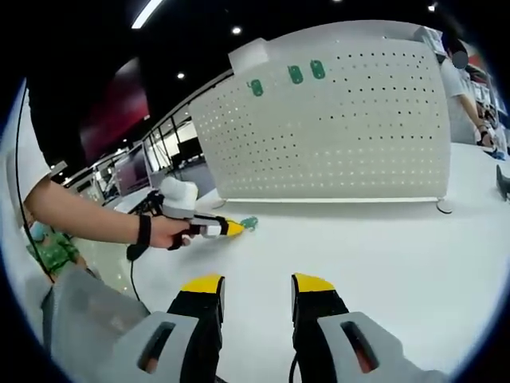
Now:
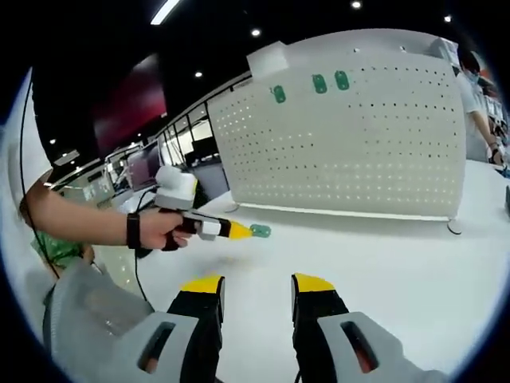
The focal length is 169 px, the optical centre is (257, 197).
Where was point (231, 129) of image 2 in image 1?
[212, 126]
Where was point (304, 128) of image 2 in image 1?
[283, 119]
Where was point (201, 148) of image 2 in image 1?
[187, 149]
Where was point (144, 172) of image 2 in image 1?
[131, 177]
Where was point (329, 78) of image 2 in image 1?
[305, 68]
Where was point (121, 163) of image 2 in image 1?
[109, 171]
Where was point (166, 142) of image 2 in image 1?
[153, 146]
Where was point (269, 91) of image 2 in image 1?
[246, 85]
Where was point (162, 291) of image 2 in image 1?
[156, 291]
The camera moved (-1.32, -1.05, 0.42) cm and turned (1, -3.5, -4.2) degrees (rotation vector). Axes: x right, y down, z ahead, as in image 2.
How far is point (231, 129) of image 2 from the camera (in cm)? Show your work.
In image 1: (212, 126)
Lens distortion: too large to triangulate
Estimated depth ≈ 47.8 cm
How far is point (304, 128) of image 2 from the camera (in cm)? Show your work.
In image 1: (283, 119)
Lens distortion: too large to triangulate
Estimated depth ≈ 35.3 cm
